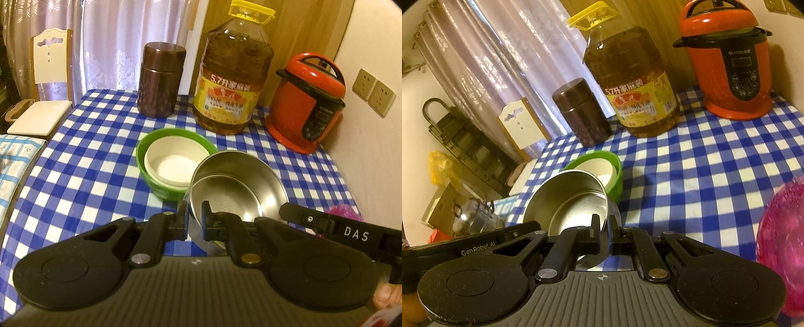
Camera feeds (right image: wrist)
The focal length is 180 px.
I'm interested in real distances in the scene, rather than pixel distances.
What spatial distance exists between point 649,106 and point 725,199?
0.256 meters

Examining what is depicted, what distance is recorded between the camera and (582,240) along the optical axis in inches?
3.78

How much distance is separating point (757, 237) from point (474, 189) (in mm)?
2184

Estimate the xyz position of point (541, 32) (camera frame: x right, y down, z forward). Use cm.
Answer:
(-47.0, -108.2, 108.5)

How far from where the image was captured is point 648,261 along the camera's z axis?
0.064m

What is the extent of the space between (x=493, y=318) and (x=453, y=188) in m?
1.693

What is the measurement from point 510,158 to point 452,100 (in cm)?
112.2

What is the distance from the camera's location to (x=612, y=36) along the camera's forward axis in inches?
12.10

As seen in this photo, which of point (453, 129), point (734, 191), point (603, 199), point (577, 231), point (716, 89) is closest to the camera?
point (577, 231)

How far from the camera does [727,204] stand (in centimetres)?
25.0

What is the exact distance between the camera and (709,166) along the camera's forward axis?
0.317m

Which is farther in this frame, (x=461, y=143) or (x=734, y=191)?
(x=461, y=143)

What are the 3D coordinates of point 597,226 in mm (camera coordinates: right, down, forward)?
(-3, 33, 114)

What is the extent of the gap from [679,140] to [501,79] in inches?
65.26

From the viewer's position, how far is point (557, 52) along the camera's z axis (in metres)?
1.206

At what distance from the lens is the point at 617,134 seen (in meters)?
0.560

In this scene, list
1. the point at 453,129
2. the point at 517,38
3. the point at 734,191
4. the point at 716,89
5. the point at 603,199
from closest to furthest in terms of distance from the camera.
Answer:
the point at 603,199
the point at 734,191
the point at 716,89
the point at 517,38
the point at 453,129

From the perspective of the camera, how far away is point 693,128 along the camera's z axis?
16.08 inches

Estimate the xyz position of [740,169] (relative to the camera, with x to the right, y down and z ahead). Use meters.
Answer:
(0.249, -0.008, 0.275)

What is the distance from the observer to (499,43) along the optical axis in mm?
1117

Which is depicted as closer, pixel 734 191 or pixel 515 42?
pixel 734 191

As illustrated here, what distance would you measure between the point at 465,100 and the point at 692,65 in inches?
87.01

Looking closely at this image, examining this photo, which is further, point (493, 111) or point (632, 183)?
point (493, 111)
